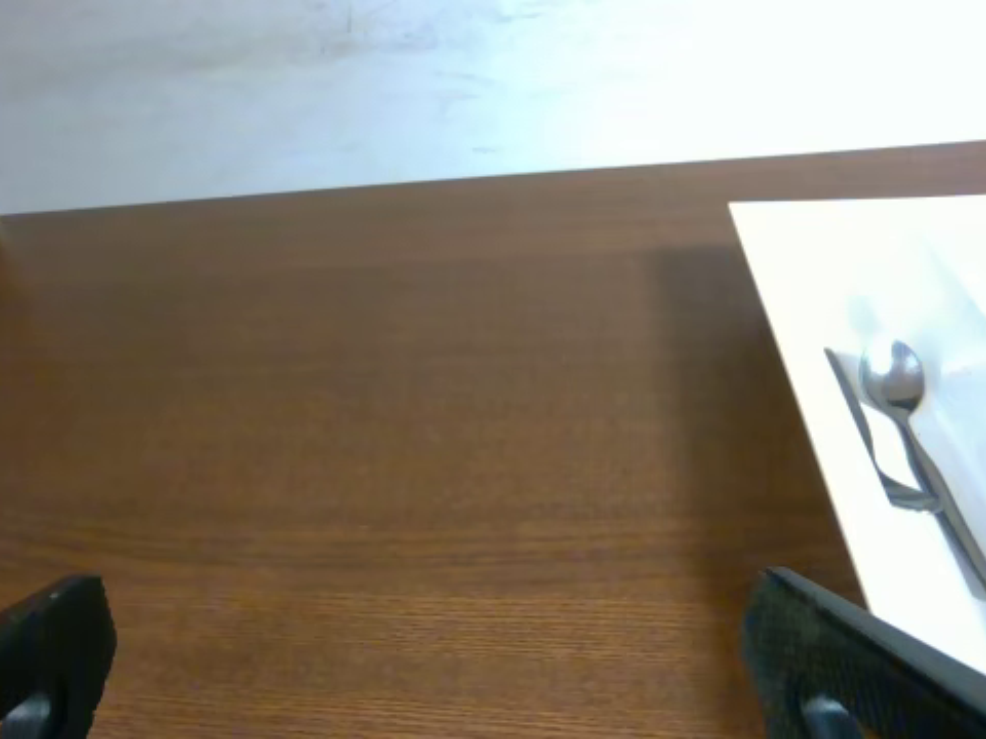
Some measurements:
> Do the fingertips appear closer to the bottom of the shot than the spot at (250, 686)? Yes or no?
no
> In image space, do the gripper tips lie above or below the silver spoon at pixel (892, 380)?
below
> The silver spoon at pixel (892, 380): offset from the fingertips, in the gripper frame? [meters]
right: 0.225 m, down: 0.074 m, forward: 0.217 m
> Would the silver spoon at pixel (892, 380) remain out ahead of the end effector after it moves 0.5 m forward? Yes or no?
no
